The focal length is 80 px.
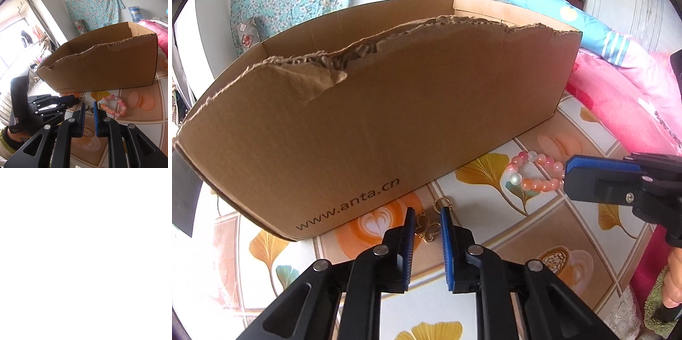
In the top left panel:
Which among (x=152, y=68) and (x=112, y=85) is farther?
(x=112, y=85)

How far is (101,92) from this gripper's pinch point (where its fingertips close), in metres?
0.075

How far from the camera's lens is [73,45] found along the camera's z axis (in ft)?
1.121

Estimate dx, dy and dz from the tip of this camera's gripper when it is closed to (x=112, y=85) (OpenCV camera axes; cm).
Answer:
(5.5, -3.5, 4.0)

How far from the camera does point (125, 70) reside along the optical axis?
12.7 cm

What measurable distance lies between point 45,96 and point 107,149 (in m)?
0.188

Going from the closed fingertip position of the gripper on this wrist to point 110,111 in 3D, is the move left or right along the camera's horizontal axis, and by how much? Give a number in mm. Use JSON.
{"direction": "right", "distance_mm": 42}

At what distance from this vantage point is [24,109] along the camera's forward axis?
0.309ft

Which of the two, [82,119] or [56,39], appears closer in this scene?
[82,119]

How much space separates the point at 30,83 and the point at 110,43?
2.675m

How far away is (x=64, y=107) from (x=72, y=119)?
8.3 centimetres

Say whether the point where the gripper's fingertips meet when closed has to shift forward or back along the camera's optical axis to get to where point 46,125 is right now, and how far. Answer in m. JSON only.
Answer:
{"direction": "back", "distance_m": 0.061}

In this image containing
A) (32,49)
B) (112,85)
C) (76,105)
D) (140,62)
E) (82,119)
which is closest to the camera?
(82,119)

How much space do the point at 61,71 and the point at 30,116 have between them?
117 millimetres

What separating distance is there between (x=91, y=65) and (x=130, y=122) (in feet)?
0.416

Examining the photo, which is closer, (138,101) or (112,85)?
(138,101)

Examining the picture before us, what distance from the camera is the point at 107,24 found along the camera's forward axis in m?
1.442

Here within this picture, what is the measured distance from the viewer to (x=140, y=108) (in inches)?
4.63

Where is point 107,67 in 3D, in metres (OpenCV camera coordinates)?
(0.042, -0.029, 0.134)

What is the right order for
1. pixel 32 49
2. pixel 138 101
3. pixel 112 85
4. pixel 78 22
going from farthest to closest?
pixel 32 49 → pixel 78 22 → pixel 112 85 → pixel 138 101

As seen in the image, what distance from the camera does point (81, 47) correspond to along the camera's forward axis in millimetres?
341

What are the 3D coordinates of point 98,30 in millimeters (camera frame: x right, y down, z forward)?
(55, -212, 261)

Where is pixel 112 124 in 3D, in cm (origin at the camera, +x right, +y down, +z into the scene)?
(2.8, 4.0, 6.9)

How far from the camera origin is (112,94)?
16.2cm

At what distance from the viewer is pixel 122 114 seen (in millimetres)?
127

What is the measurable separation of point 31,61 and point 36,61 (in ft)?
3.222

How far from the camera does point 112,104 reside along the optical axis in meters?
0.157
